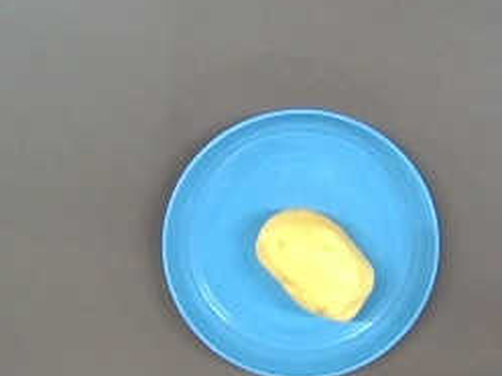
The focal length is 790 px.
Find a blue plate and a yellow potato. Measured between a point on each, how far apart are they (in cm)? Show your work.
Blue plate: pixel (320, 161), depth ≈ 56.4 cm
Yellow potato: pixel (305, 248), depth ≈ 53.9 cm
Offset in the image plane ≈ 6.4 cm
Depth offset = 56.4 − 53.9 = 2.5 cm
Total distance = √(offset in the image plane² + depth offset²) = √(6.4² + 2.5²) = 6.9 cm
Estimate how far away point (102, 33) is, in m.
0.550
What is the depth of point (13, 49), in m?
0.553
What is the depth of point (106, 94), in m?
0.560
